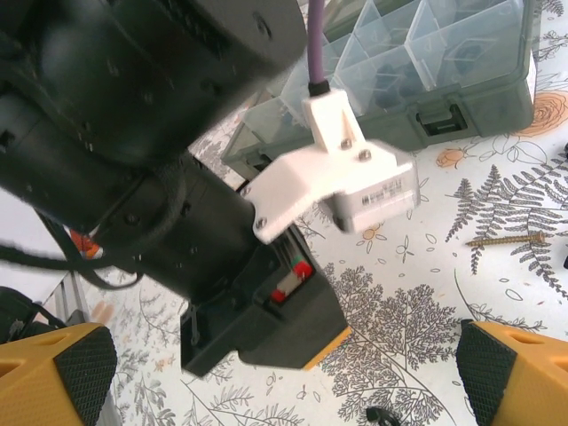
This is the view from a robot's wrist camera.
1. In the direction the gripper is pointing, how far off is the brass screw at <537, 237>?
Approximately 89 millimeters.
2. Tell me the sideways distance I'd have to cover to line up with the brass screw at <537, 237>.
Right: 133 millimeters.
